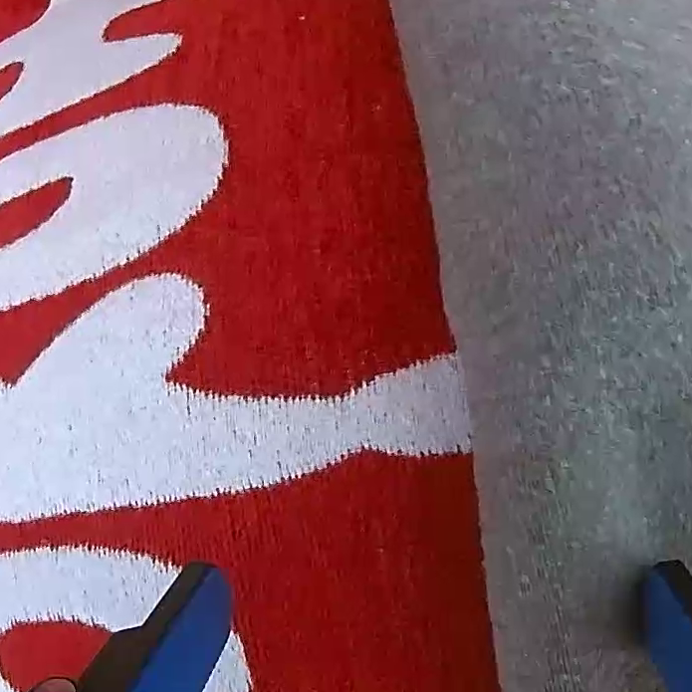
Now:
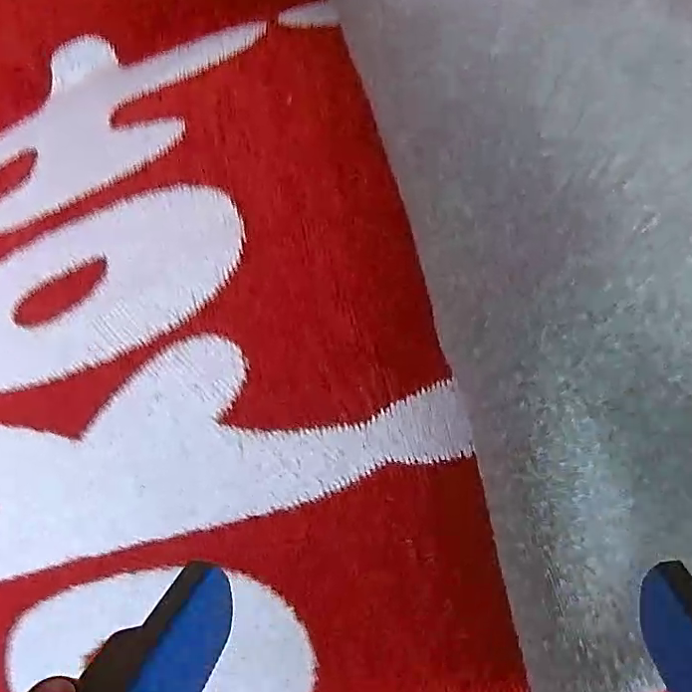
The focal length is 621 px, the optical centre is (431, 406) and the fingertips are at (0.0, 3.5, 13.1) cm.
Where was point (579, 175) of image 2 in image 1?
[649, 114]
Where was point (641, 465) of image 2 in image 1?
[681, 495]
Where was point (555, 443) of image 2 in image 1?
[585, 456]
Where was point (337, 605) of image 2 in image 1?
[285, 618]
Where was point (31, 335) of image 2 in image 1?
out of view
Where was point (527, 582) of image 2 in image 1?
[525, 625]
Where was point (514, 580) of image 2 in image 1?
[506, 620]
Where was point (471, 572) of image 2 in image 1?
[451, 600]
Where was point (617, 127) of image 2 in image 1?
out of view
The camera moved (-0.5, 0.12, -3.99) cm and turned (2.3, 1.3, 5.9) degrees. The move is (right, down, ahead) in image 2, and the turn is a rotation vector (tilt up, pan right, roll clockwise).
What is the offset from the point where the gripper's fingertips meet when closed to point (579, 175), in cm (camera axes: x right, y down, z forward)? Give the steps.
Same point in image 1: (649, 114)
Lens distortion: too large to triangulate
Depth: about 16.7 cm
Right of the camera: about 4.3 cm
Down from the camera: about -6.7 cm
From the fingertips = (right, down, depth) - fingertips = (4.3, -6.7, 16.7) - (0.0, 3.5, 13.1) = (4.3, -10.2, 3.6) cm
Between the fingers? no
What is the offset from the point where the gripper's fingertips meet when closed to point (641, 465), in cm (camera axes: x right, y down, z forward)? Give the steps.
Same point in image 1: (681, 495)
Lens distortion: too large to triangulate
Depth: about 15.6 cm
Right of the camera: about 5.5 cm
Down from the camera: about 1.6 cm
From the fingertips = (right, down, depth) - fingertips = (5.5, 1.6, 15.6) - (0.0, 3.5, 13.1) = (5.5, -1.9, 2.5) cm
Between the fingers? no
